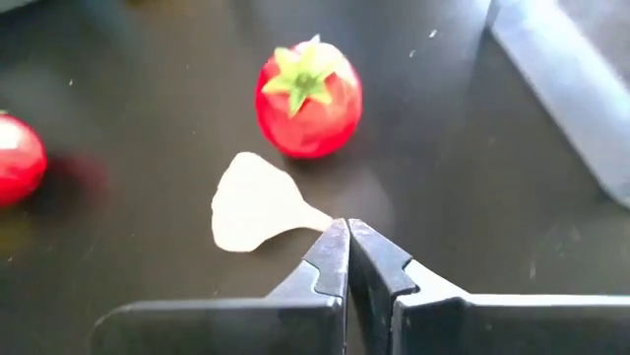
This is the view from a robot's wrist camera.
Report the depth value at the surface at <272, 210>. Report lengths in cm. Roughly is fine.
20cm
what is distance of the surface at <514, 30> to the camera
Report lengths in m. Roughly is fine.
0.22m
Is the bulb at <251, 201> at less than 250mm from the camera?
yes
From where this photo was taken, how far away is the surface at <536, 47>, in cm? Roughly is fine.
20cm
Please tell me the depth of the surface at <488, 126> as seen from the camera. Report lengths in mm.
221mm
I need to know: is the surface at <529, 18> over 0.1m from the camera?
yes
